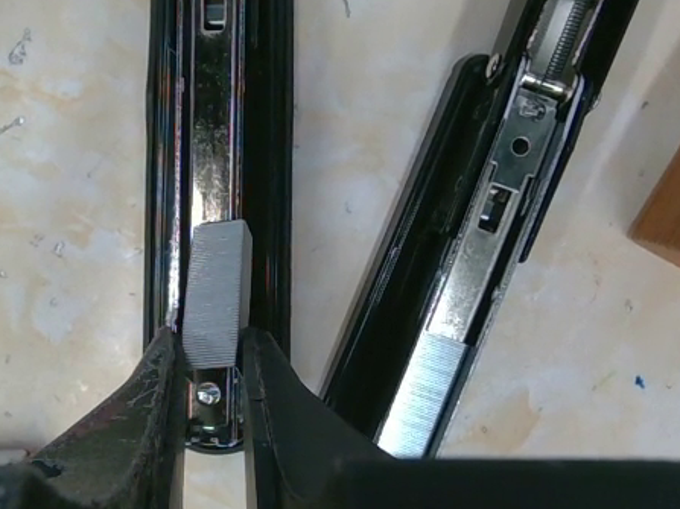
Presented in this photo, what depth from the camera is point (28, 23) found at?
17.2 centimetres

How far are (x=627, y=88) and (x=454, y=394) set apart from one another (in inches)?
3.71

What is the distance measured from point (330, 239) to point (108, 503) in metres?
0.146

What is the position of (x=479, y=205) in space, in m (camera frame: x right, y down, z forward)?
(0.031, -0.011, 0.157)

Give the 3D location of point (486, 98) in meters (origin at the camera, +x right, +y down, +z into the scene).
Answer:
(0.034, -0.037, 0.163)

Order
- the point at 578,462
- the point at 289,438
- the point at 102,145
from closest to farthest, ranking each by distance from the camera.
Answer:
1. the point at 578,462
2. the point at 289,438
3. the point at 102,145

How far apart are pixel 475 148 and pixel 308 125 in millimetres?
46

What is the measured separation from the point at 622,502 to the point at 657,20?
0.588 feet

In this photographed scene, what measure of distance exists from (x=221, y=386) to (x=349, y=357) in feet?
0.146

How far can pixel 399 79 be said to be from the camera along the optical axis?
18.1 cm

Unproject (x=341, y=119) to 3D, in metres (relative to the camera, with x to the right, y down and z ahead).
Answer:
(0.000, -0.037, 0.182)

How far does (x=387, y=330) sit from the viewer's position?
0.582ft

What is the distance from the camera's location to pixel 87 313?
0.603 feet

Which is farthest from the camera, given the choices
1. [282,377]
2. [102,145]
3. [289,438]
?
[102,145]

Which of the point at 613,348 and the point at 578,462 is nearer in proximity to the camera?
the point at 578,462

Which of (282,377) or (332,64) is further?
(332,64)

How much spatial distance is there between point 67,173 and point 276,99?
2.56 inches

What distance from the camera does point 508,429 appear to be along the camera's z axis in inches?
7.74

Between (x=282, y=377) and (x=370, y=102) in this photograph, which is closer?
(x=282, y=377)

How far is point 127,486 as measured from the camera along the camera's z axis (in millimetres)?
58

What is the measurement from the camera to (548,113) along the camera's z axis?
0.515ft

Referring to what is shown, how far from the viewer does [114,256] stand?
0.182 m

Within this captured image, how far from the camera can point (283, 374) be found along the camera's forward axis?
0.112 m
